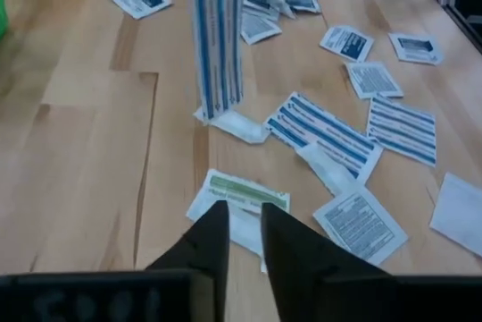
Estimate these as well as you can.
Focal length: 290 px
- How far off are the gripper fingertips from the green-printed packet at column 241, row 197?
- About 8.7 cm.
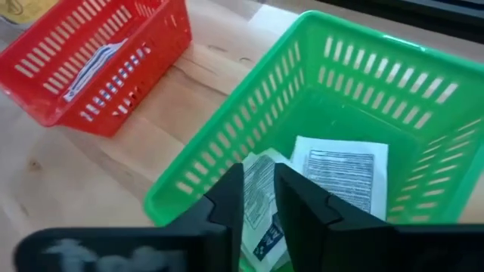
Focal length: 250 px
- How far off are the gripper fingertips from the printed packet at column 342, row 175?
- About 5.6 cm.
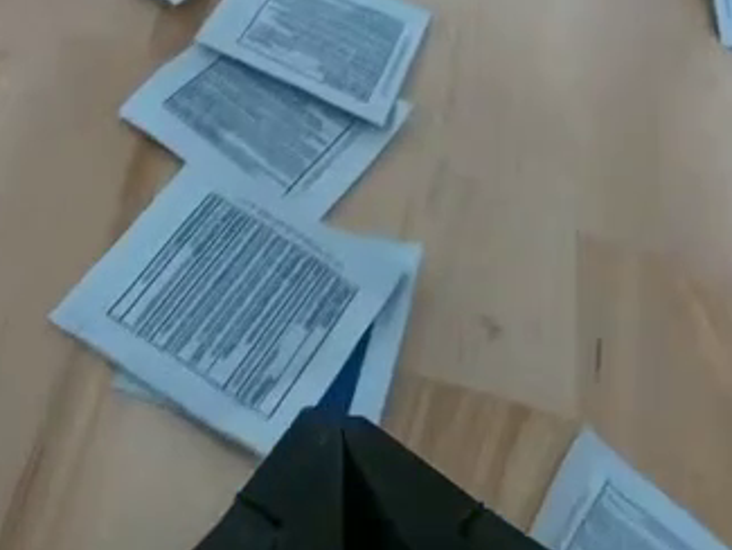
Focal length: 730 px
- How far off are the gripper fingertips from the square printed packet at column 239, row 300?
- About 4.4 cm.
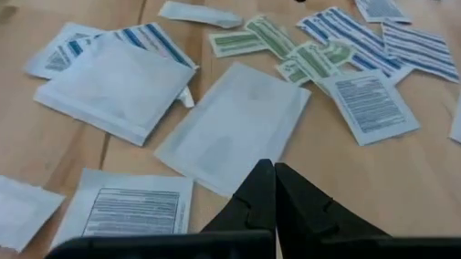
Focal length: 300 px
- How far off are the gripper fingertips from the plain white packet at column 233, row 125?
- About 5.8 cm.
